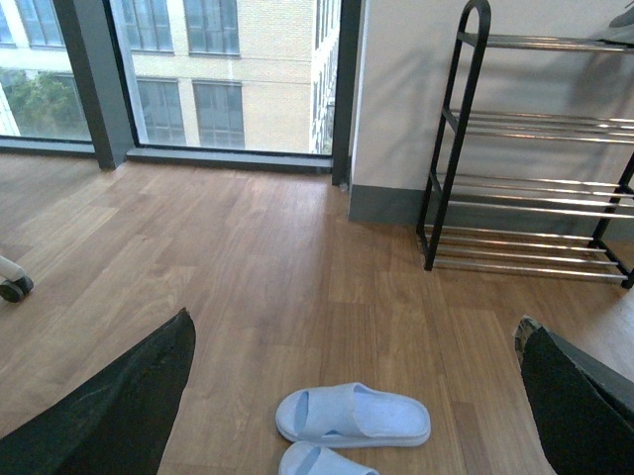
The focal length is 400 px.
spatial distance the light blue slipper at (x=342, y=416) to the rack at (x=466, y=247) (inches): 24.9
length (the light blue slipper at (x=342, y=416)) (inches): 9.1
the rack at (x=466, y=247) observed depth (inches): 41.1
